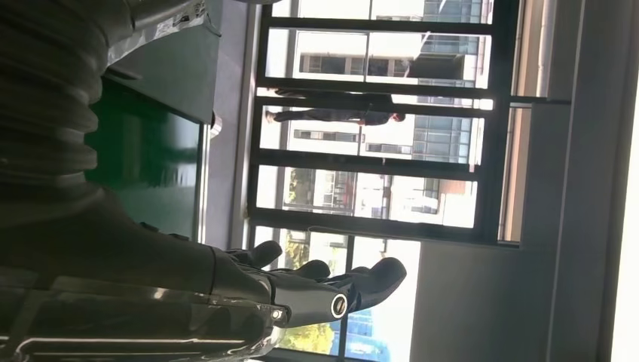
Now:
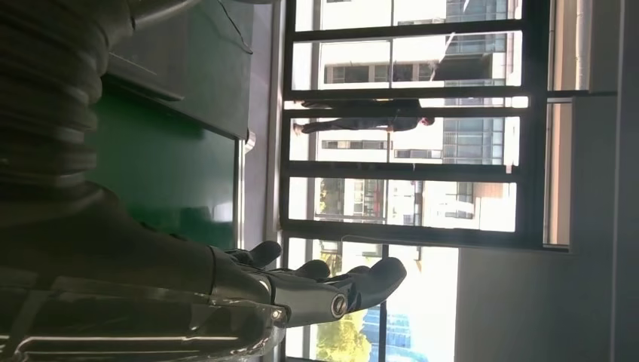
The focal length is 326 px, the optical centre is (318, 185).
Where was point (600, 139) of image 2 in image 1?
[554, 145]
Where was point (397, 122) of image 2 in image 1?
[369, 116]
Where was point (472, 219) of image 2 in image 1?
[436, 214]
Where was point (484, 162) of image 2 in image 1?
[451, 160]
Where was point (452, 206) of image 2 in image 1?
[418, 201]
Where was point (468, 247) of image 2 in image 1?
[430, 241]
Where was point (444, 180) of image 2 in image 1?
[412, 176]
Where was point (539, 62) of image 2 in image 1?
[506, 67]
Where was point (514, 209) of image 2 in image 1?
[474, 206]
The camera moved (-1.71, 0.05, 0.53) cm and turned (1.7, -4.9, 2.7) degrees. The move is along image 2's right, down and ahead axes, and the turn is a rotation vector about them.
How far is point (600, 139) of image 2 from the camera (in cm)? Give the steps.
In image 1: (554, 145)
Lens distortion: small
Without the rotation = (554, 145) rotated by (-1.7, 4.9, -2.7) degrees = (596, 140)
Parallax in x = 596 - 600 = -4 px, too small to triangulate
Depth ≈ 225.0 cm
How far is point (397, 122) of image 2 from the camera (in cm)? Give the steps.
In image 1: (369, 116)
Lens distortion: small
Without the rotation = (369, 116) rotated by (-1.7, 4.9, -2.7) degrees = (394, 122)
Parallax in x = 394 - 397 = -3 px, too small to triangulate
Depth ≈ 281.5 cm
